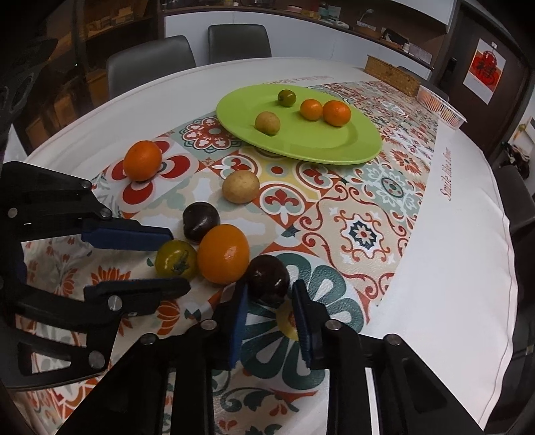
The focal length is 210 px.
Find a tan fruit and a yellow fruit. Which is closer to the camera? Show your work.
Tan fruit: at (241, 186), depth ≈ 14.7 cm
Yellow fruit: at (223, 254), depth ≈ 11.4 cm
Compare the depths: 11.4 < 14.7
Closer: yellow fruit
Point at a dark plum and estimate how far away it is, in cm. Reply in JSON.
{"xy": [201, 222], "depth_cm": 13.0}
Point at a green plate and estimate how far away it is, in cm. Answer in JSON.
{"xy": [334, 147], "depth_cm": 21.7}
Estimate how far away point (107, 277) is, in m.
0.118
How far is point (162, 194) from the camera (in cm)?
16.4
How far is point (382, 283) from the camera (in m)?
0.142
